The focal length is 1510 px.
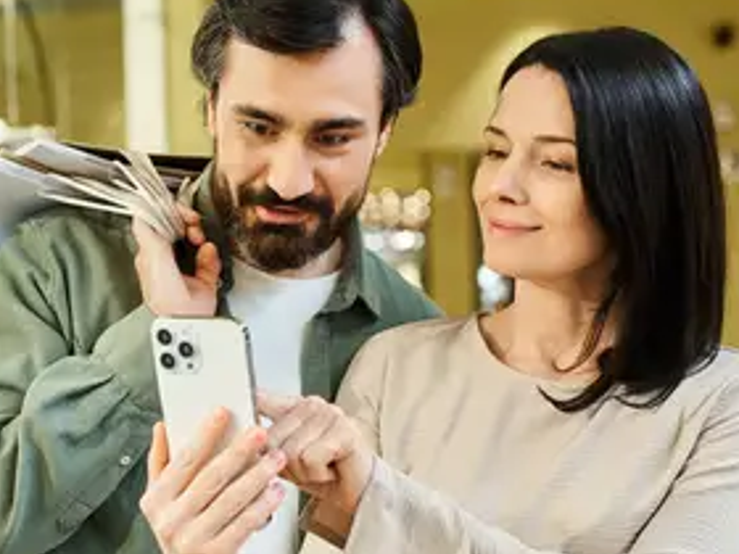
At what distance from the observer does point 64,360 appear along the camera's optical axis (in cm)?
118

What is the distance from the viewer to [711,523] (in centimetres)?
107

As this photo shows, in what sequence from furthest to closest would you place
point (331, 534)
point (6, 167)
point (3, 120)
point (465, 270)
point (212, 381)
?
point (465, 270)
point (3, 120)
point (6, 167)
point (331, 534)
point (212, 381)

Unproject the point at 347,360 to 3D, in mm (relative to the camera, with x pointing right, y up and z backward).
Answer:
(-20, -74, -1354)

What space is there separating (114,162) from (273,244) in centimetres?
15

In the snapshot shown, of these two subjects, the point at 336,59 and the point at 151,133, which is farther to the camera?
the point at 151,133

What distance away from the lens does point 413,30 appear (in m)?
1.31

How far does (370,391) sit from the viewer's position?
1208 millimetres

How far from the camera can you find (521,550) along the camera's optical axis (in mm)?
978

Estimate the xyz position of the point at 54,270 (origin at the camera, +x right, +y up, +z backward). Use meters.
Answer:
(-0.27, 0.01, -1.27)

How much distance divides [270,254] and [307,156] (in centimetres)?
9

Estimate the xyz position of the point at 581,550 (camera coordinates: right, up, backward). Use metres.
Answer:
(0.15, -0.19, -1.09)

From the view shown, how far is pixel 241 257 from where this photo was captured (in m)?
1.30

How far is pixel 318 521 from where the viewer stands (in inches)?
40.6

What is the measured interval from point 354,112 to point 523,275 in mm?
202

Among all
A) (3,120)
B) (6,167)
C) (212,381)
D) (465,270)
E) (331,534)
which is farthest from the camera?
(465,270)

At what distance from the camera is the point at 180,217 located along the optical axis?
4.02 ft

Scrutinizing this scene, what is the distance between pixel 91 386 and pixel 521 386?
0.33 m

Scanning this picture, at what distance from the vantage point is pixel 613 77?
112 cm

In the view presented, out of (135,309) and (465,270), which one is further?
(465,270)

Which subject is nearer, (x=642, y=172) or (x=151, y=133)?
(x=642, y=172)

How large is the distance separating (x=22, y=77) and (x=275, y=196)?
4.63 meters

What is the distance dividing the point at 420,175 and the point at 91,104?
33.3ft
